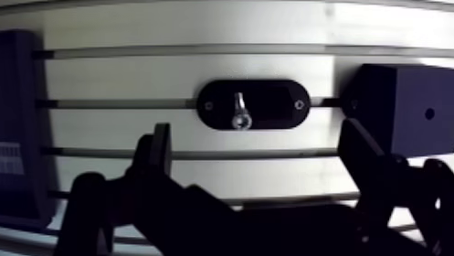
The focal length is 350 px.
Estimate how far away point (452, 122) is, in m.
0.243
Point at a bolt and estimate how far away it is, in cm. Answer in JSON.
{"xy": [240, 110], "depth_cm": 27.6}
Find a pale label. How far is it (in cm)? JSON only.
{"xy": [6, 159], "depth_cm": 33.9}
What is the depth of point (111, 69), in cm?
32.6
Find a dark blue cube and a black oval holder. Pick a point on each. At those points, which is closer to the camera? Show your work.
Dark blue cube: at (409, 117), depth ~ 24.5 cm
Black oval holder: at (276, 103), depth ~ 30.5 cm
Depths: 24.5 < 30.5
Closer: dark blue cube
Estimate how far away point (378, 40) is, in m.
0.306
